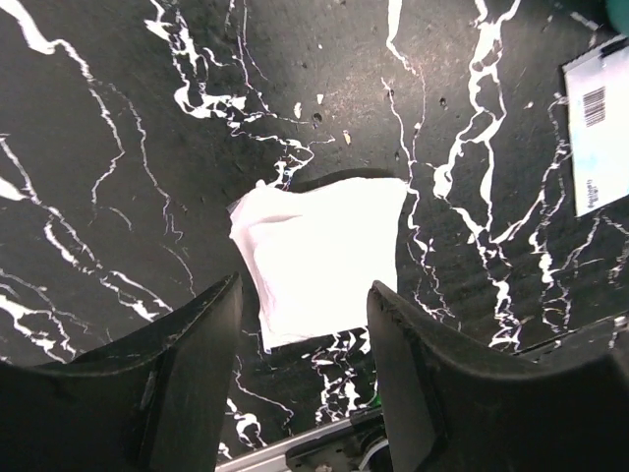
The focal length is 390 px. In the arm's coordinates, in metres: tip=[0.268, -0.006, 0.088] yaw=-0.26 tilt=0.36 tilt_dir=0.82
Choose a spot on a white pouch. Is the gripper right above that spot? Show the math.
White pouch: pixel (320, 252)
Spot straight below the gripper: (283, 209)
Error right in the picture ≈ 0.019 m
Error up in the picture ≈ -0.023 m
Picture right, in the arm's axes = (cos(yaw), sin(yaw)) = (cos(-0.26), sin(-0.26)) = (0.966, -0.257)
Picture up, in the arm's axes = (-sin(yaw), cos(yaw)) = (0.257, 0.966)
Move = error right × picture right + error up × picture up = 0.019 × (0.966, -0.257) + (-0.023) × (0.257, 0.966) = (0.012, -0.027) m
Goal = tip + move = (0.268, -0.006) + (0.012, -0.027) = (0.280, -0.033) m
Distance to move = √(0.012² + (-0.027)²) = 0.030 m
Lined up (within 0.02 m)? 0.030 ≥ 0.02, so no
